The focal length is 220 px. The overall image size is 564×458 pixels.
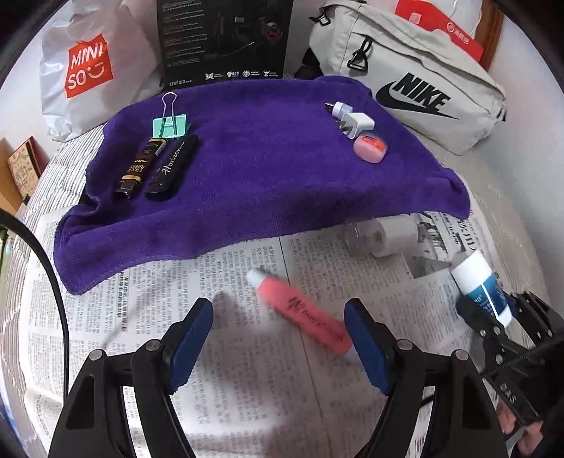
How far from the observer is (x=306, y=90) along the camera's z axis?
236 mm

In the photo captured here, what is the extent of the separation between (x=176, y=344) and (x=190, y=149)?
0.169m

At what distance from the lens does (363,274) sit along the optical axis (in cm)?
14.3

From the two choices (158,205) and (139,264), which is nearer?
(139,264)

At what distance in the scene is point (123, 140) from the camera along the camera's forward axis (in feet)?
0.552

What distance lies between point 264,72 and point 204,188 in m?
0.283

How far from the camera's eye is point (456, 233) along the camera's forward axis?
173mm

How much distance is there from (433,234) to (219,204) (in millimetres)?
188

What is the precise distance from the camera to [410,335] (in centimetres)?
12.1

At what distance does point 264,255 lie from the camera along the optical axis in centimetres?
14.5

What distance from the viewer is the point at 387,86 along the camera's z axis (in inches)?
8.99

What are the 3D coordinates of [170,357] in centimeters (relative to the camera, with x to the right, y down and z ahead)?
(-4.0, 4.1, 6.5)

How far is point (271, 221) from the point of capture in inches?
5.28

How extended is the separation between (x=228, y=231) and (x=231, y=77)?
12.61 inches

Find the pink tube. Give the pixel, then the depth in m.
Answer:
(303, 314), 0.116 m

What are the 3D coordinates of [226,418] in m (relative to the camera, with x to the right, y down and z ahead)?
(-0.029, 0.097, 0.089)

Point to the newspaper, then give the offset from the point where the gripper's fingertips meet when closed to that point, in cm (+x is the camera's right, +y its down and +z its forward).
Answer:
(247, 405), offset (-1.7, 5.4, -3.6)

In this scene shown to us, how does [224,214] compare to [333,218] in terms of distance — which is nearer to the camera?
[224,214]

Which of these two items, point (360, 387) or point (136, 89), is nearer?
point (360, 387)
